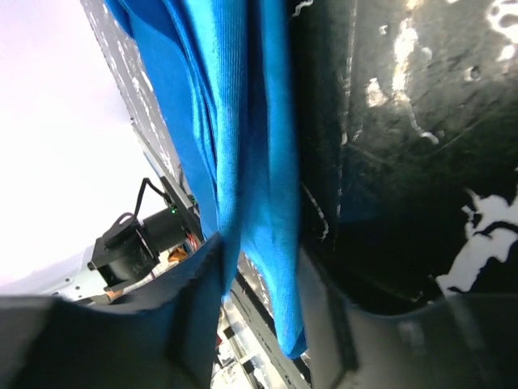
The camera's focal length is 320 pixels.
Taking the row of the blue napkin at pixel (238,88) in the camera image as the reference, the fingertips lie below it.
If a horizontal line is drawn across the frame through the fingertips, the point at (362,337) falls below it.
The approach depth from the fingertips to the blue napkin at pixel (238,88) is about 1 cm.
